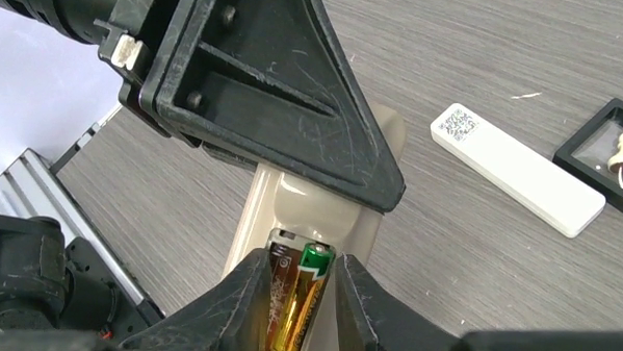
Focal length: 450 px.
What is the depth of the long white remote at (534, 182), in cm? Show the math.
True span ~ 14.8 cm
Edges: (438, 118), (591, 220)
Apparent span = sqrt((591 - 438)**2 + (220 - 118)**2) = 184 px
Depth = focal length * true span / apparent span = 450 * 14.8 / 184 = 36.2 cm
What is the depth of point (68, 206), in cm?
55.2
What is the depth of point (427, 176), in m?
0.41
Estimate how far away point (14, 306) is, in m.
0.33
